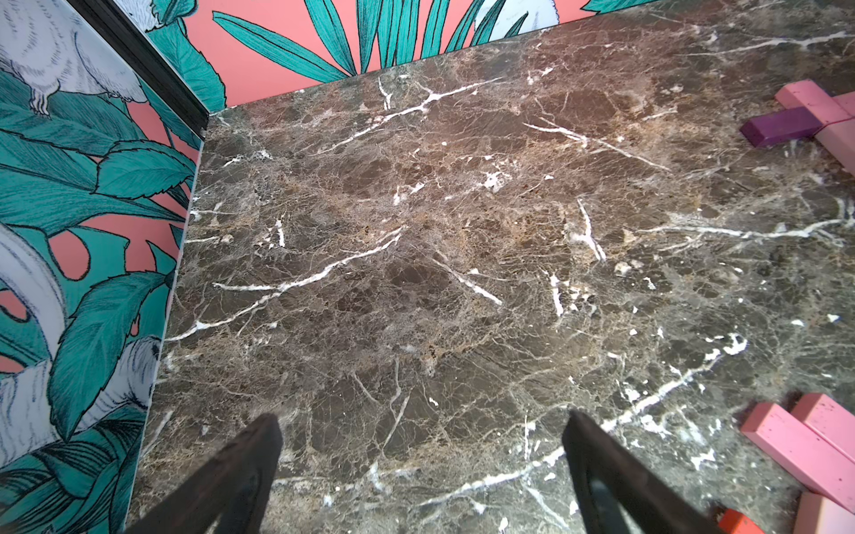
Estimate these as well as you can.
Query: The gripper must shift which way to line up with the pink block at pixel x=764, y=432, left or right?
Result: Right.
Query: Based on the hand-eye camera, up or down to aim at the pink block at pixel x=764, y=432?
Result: Down.
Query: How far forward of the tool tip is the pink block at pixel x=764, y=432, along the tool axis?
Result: Approximately 7.9 cm.
